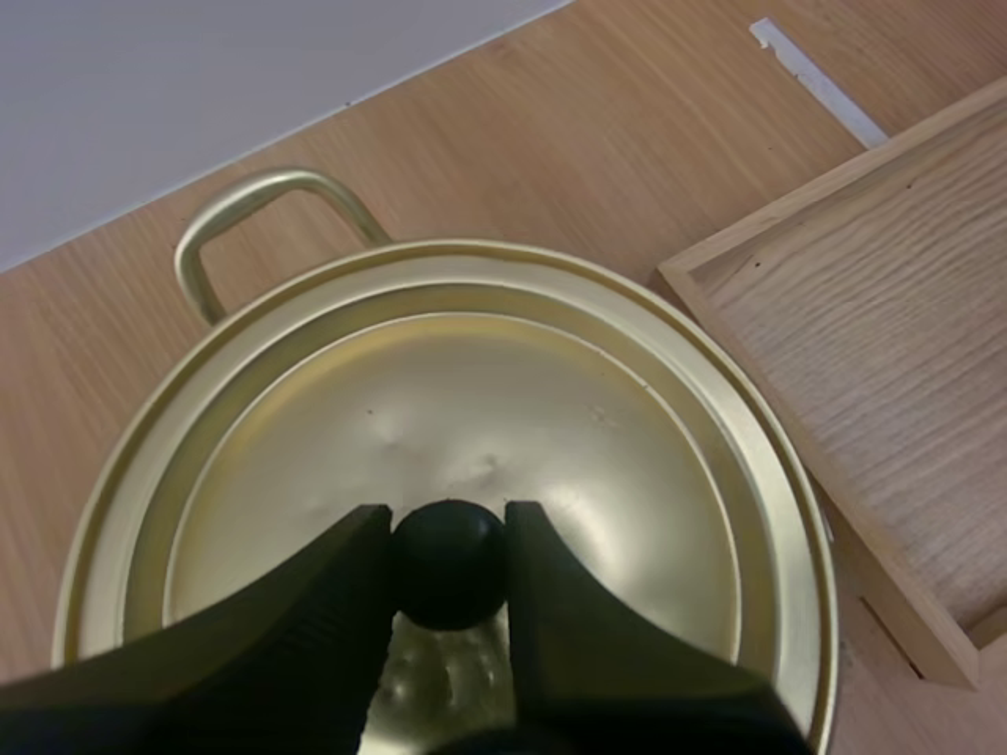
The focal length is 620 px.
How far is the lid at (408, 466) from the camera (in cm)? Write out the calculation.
Real span: about 16.9 cm
Endpoints: (127, 435), (816, 512)
Span in pixels = sqrt((816 - 127)^2 + (512 - 435)^2) = 693 px
Distance from the camera = focal length * real span / span in pixels = 620 * 16.9 / 693 = 15.1 cm
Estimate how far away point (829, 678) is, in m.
0.13
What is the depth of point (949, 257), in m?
0.24
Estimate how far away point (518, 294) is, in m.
0.16
